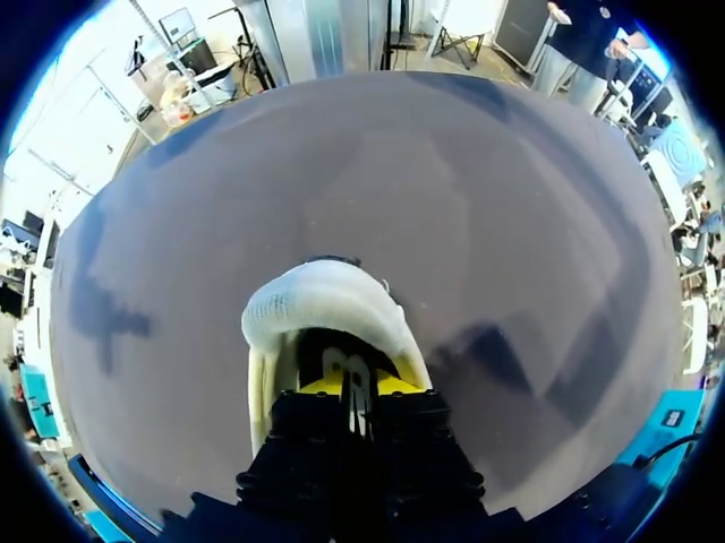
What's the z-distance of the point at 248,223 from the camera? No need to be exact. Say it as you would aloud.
nineteen centimetres
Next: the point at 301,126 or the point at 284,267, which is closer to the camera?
the point at 284,267
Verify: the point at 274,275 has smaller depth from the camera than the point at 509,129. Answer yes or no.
yes
